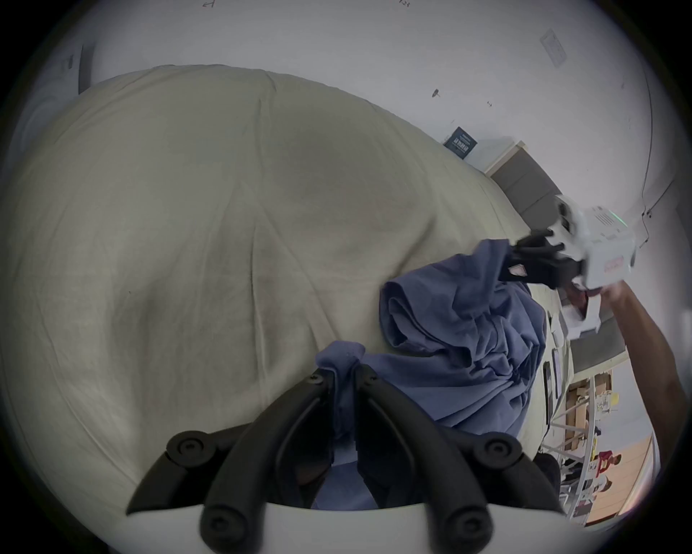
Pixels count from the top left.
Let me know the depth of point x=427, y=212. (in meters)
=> 0.27 m.
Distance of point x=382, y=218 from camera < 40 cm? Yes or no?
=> Yes.
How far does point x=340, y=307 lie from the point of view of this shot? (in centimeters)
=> 14 cm.
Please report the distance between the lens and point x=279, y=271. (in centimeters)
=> 13 cm.
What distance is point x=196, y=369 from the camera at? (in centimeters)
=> 8 cm.
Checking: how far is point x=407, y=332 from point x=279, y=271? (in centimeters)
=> 10 cm.
